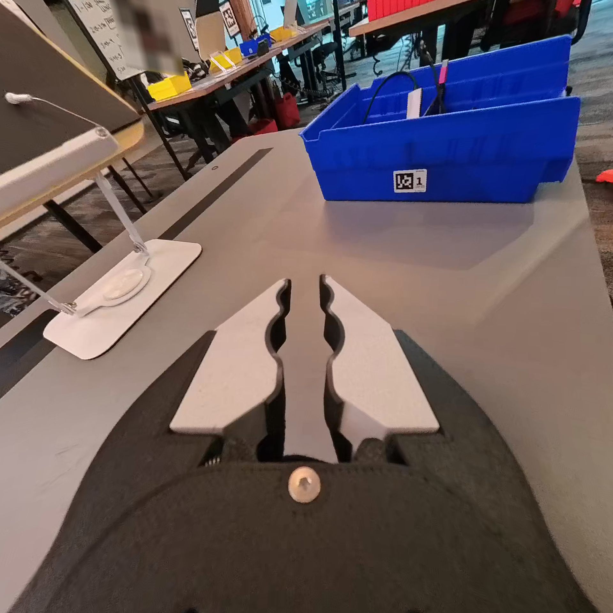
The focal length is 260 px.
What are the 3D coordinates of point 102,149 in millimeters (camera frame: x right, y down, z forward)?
(-240, -184, 301)

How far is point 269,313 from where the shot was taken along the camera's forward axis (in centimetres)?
10.3

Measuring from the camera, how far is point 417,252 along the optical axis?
293 millimetres

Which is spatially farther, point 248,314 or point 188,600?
point 248,314

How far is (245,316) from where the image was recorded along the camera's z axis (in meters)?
0.101

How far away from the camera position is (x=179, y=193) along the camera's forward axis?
2.060 feet

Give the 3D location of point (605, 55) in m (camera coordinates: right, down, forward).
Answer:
(2.514, -2.111, 2.162)

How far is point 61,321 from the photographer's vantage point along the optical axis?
0.385 metres

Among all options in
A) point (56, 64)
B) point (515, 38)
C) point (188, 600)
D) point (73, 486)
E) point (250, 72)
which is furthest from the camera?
point (250, 72)

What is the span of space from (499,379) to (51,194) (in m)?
0.460

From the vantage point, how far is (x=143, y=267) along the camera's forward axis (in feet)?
1.382

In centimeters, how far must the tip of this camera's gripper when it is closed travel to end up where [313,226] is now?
25.1

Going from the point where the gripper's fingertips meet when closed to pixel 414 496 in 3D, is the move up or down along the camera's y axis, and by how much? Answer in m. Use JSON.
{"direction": "down", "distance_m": 0.051}

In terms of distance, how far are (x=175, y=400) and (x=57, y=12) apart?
8109 millimetres

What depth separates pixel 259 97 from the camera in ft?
9.053

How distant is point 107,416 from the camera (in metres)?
0.259

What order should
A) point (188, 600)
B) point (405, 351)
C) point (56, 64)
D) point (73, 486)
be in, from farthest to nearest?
point (56, 64)
point (73, 486)
point (405, 351)
point (188, 600)

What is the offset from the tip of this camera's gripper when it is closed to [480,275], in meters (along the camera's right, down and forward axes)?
(0.170, -0.015, 0.099)

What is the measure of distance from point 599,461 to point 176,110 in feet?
9.188

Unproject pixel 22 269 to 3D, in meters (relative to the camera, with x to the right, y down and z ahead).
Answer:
(-2.736, -0.355, 2.478)

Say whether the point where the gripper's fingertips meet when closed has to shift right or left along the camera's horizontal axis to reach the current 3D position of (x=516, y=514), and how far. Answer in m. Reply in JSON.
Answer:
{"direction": "right", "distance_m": 0.039}

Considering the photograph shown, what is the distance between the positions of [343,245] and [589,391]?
0.255 metres

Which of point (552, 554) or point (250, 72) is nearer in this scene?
point (552, 554)

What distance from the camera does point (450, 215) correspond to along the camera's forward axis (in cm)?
31.7

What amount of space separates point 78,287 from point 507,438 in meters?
0.613

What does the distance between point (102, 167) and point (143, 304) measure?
17.3 cm
